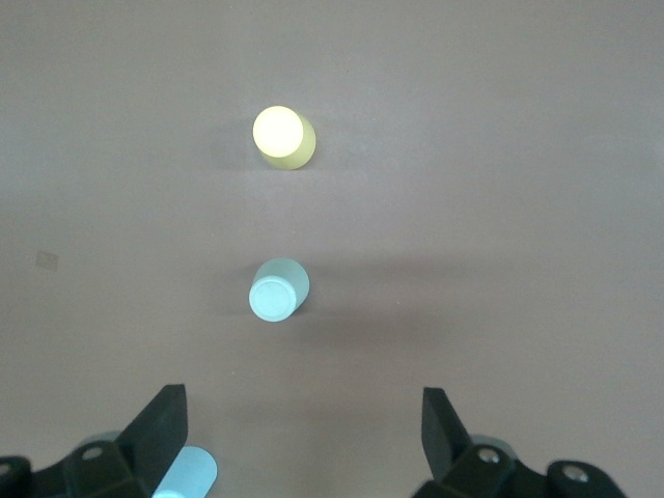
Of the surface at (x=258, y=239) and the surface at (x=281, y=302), the surface at (x=281, y=302) is higher.
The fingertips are 0.39m off the work surface.
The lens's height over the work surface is 0.54m.
